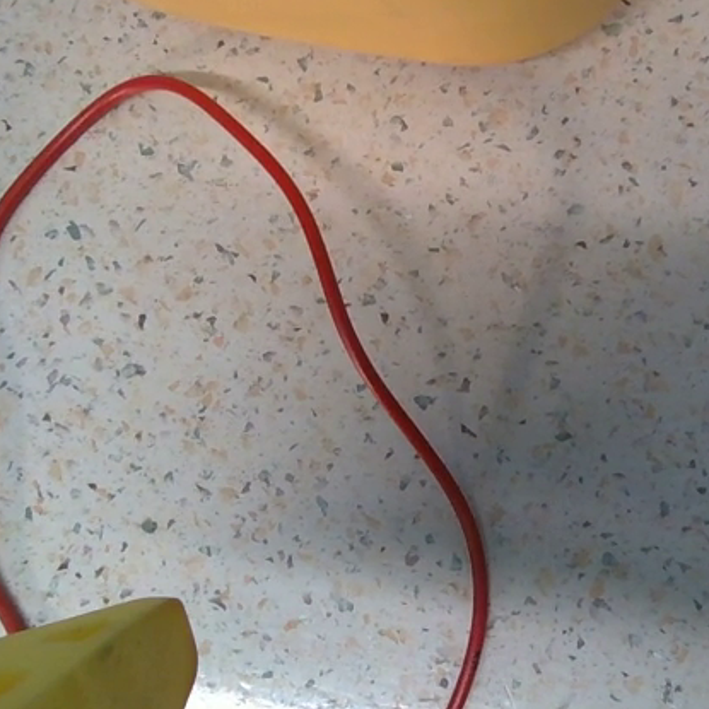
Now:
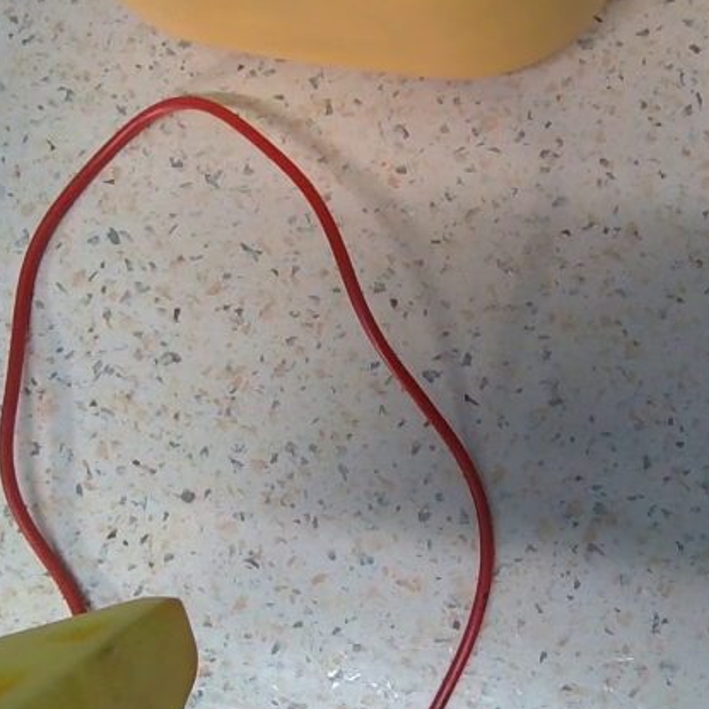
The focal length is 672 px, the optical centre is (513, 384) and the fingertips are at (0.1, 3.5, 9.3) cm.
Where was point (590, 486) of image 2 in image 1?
[599, 533]
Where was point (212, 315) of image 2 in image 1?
[181, 323]
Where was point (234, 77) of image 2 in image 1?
[213, 55]
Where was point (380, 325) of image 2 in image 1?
[365, 342]
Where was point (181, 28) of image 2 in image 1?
out of view
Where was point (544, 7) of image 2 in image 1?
out of view
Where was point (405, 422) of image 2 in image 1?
[393, 453]
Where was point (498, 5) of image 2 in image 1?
out of view
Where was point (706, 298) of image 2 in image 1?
out of view
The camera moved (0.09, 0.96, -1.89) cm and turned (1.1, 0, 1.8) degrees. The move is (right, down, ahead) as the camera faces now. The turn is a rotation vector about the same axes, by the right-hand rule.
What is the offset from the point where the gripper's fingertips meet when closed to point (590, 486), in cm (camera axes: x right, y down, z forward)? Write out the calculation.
Match in image 1: (599, 533)
Lens distortion: small
With the camera's turn undone = (599, 533) rotated by (-1.1, 0, -1.8) degrees = (604, 544)
Shift in y = 544 - 486 = 58 px
Pixels from centre = 544 - 384 = 160 px
Depth = (focal length * move down - pixels from centre * move ahead) / shift = (672 * 0.96 - 160 * (-1.89)) / 58 = (645.12 - (-302.4)) / 58 = 947.52 / 58 = 16.3 cm
Right of the camera = (x - centre x) * depth / focal length = (590 - 513) * 16.3 / 672 = 1.9 cm
Down from the camera = (y - centre y) * depth / focal length = (486 - 384) * 16.3 / 672 = 2.5 cm
Offset = (right, down, depth) - fingertips = (1.9, 2.5, 16.3) - (0.1, 3.5, 9.3) = (1.8, -1.0, 7.0) cm
If I closed now, would that point be between the fingertips? no
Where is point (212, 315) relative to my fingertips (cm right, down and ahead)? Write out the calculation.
Match in image 1: (181, 323)
Lens distortion: small
With the camera's turn undone = (181, 323) rotated by (-1.1, 0, -1.8) degrees = (180, 346)
Shift in x = 180 - 212 = -32 px
Pixels from centre = 180 - 513 = -333 px
Depth = (focal length * move right - pixels from centre * move ahead) / shift = (672 * 0.09 - (-333) * (-1.89)) / (-32) = (60.48 - 629.37) / (-32) = -568.89 / (-32) = 17.8 cm
Right of the camera = (x - centre x) * depth / focal length = (212 - 513) * 17.8 / 672 = -8.0 cm
Down from the camera = (y - centre y) * depth / focal length = (315 - 384) * 17.8 / 672 = -1.8 cm
Offset = (right, down, depth) - fingertips = (-8.0, -1.8, 17.8) - (0.1, 3.5, 9.3) = (-8.1, -5.3, 8.5) cm
If I closed now, would that point be between the fingertips? no
